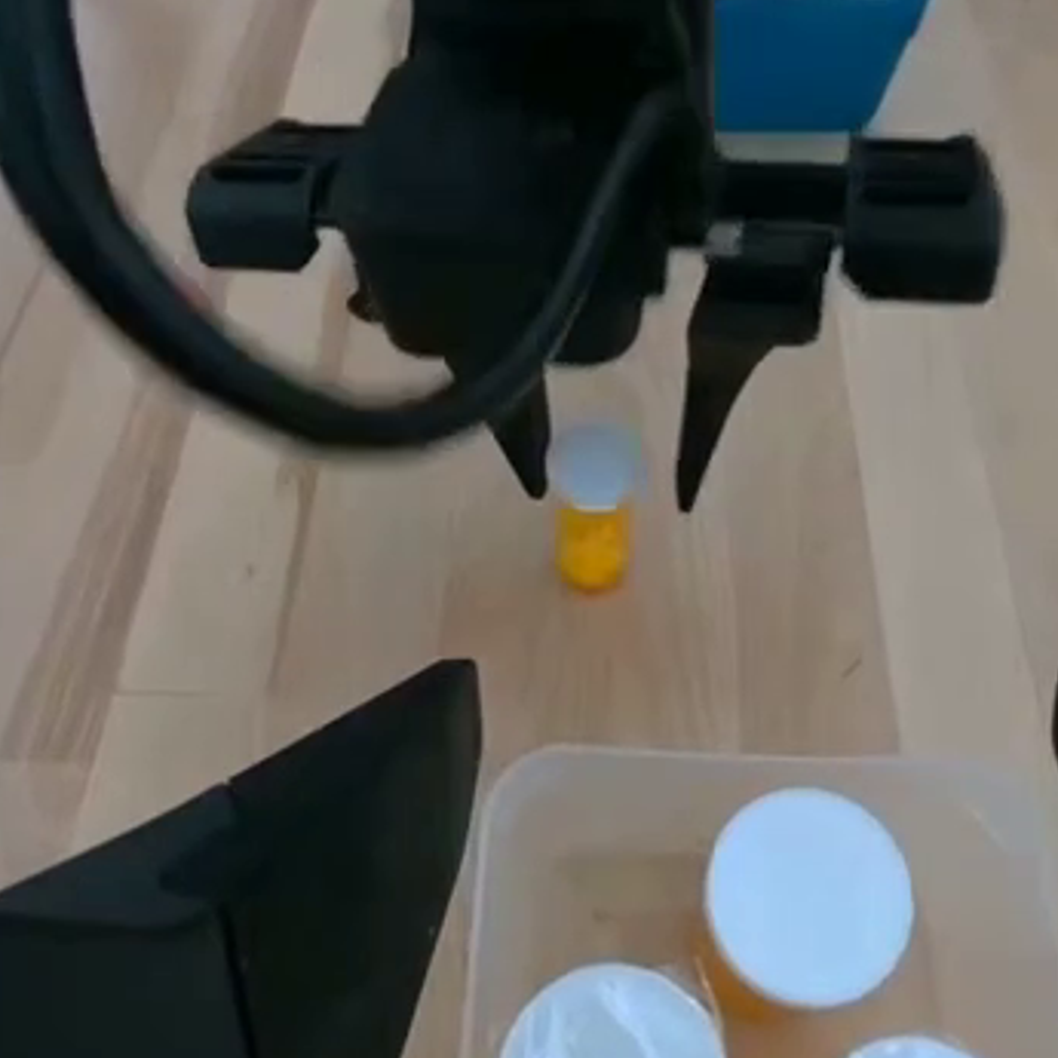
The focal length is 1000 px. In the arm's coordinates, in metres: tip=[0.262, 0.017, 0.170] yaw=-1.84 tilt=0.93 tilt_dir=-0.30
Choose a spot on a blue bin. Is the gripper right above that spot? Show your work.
Blue bin: at (811, 44)
Going straight down, the gripper lands at: (697, 913)
Error right in the image ≈ 0.050 m
Error up in the image ≈ 0.339 m
Image right, in the arm's axes = (cos(yaw), sin(yaw)) = (cos(-1.84), sin(-1.84)) = (-0.266, -0.964)
Image up, in the arm's axes = (-sin(yaw), cos(yaw)) = (0.964, -0.266)
Move = error right · image right + error up · image up = 0.050 · (-0.266, -0.964) + 0.339 · (0.964, -0.266) = (0.313, -0.138) m
New position = tip + move = (0.262, 0.017) + (0.313, -0.138) = (0.575, -0.121) m
Distance to move = √(0.313² + (-0.138)²) = 0.342 m
Lined up (within 0.02 m)? 0.342 ≥ 0.02, so no
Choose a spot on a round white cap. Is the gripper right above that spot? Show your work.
Round white cap: at (811, 909)
Going straight down, the gripper lands at: (697, 913)
Error right in the image ≈ 0.024 m
Error up in the image ≈ 0.001 m
Image right, in the arm's axes = (cos(yaw), sin(yaw)) = (cos(-1.84), sin(-1.84)) = (-0.266, -0.964)
Image up, in the arm's axes = (-sin(yaw), cos(yaw)) = (0.964, -0.266)
Move = error right · image right + error up · image up = 0.024 · (-0.266, -0.964) + 0.001 · (0.964, -0.266) = (-0.005, -0.023) m
New position = tip + move = (0.262, 0.017) + (-0.005, -0.023) = (0.257, -0.006) m
Distance to move = √((-0.005)² + (-0.023)²) = 0.024 m
Lined up (within 0.02 m)? 0.024 ≥ 0.02, so no
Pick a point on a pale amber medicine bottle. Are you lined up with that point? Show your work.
Pale amber medicine bottle: at (593, 455)
Going straight down, the gripper lands at: (697, 913)
Error right in the image ≈ -0.028 m
Error up in the image ≈ 0.119 m
Image right, in the arm's axes = (cos(yaw), sin(yaw)) = (cos(-1.84), sin(-1.84)) = (-0.266, -0.964)
Image up, in the arm's axes = (-sin(yaw), cos(yaw)) = (0.964, -0.266)
Move = error right · image right + error up · image up = -0.028 · (-0.266, -0.964) + 0.119 · (0.964, -0.266) = (0.122, -0.005) m
New position = tip + move = (0.262, 0.017) + (0.122, -0.005) = (0.384, 0.012) m
Distance to move = √(0.122² + (-0.005)²) = 0.122 m
Lined up (within 0.02 m)? 0.122 ≥ 0.02, so no
